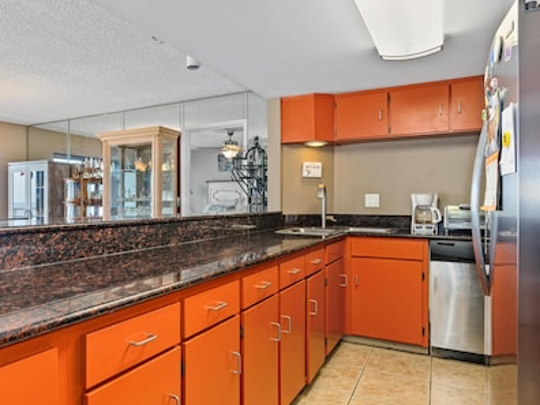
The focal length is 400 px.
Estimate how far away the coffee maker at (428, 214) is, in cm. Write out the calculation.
Edges: (426, 193), (426, 235)
Physical size ≈ 36.0 cm
Apparent size = 235 − 193 = 42 px
Depth = focal length × physical size ÷ apparent size = 400 × 36.0 ÷ 42 = 342.9 cm
